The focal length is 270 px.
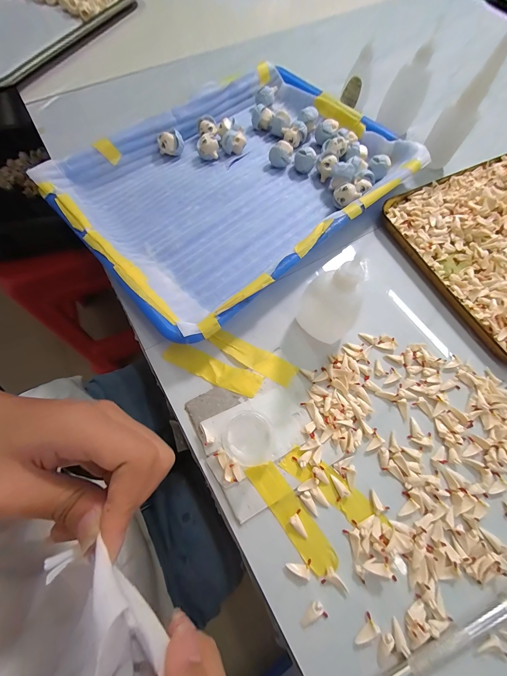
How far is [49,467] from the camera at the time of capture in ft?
0.428

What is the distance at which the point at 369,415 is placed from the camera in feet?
0.687

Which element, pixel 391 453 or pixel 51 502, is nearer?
pixel 51 502

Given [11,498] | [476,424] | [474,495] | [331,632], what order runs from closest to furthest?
[11,498]
[331,632]
[474,495]
[476,424]

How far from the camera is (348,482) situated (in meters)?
0.191

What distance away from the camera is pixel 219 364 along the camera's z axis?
0.735 ft

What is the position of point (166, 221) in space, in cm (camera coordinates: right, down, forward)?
(-9.0, -12.0, 27.4)

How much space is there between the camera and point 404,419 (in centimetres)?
20.8

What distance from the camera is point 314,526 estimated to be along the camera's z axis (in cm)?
18.1

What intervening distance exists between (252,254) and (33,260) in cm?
56.8

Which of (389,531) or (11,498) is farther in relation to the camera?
(389,531)

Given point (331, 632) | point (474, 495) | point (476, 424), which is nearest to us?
point (331, 632)

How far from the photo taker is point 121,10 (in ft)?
1.404

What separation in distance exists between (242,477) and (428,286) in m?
0.239

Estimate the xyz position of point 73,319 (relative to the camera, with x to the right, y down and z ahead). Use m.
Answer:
(-0.513, -0.053, 0.756)

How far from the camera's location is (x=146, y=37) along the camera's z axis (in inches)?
18.47

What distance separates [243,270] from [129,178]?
0.176 metres

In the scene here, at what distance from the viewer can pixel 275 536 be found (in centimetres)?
18.0

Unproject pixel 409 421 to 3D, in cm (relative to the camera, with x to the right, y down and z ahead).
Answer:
(12.2, 6.5, 20.7)

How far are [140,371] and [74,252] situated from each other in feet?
1.236

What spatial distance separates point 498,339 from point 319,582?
0.759 ft

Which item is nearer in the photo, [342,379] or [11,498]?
[11,498]

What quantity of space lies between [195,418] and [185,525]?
193 mm
